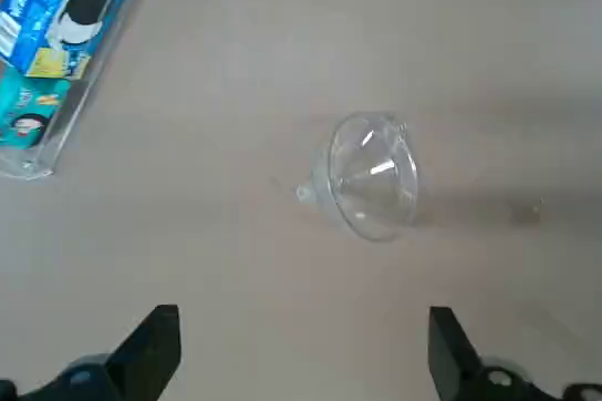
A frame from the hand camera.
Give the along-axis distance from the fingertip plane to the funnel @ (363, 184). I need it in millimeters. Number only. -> 269
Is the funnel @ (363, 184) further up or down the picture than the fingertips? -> Up
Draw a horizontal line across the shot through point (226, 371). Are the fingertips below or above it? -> Above
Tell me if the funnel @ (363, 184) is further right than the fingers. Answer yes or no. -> Yes
